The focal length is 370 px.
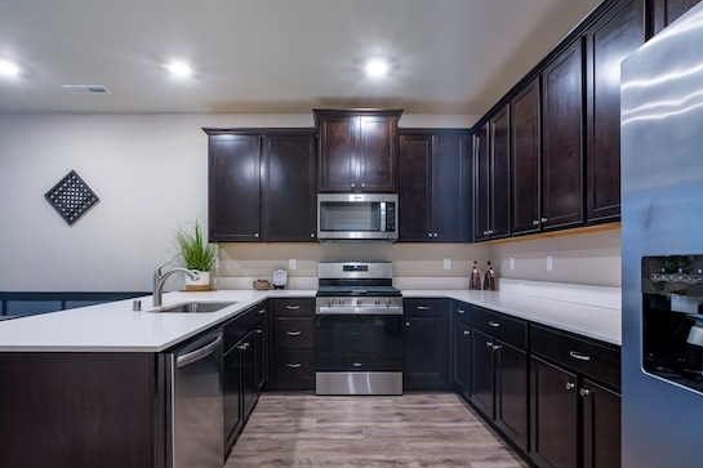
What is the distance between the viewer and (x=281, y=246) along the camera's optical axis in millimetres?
3841

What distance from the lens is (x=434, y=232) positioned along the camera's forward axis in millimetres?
3635

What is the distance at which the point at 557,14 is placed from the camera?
2.39 metres

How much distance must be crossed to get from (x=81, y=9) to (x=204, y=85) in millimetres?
1067

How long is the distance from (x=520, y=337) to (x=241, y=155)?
2835 mm

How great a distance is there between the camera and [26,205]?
3781 mm

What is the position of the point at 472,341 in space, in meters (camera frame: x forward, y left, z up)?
(2.84, -0.94, -0.84)

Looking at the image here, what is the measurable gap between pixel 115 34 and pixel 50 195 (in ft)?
7.37

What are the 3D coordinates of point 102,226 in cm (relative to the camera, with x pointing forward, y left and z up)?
(381, 266, 8)

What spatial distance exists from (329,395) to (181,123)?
3154 mm

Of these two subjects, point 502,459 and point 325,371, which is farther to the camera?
point 325,371

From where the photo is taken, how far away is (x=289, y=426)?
2591 millimetres

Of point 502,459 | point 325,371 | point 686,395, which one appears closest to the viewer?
point 686,395

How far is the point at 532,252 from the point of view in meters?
3.19

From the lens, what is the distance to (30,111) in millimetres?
3781

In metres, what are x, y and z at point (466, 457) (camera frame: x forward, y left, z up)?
(2.23, -0.70, -1.38)

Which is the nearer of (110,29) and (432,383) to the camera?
(110,29)

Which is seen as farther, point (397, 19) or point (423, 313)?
point (423, 313)

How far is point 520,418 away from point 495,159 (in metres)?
1.98

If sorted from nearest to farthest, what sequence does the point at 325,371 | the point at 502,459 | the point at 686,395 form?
the point at 686,395
the point at 502,459
the point at 325,371

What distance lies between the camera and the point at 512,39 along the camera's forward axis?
2.65 metres

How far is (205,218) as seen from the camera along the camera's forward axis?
12.6 ft

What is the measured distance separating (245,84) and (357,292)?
2.10m
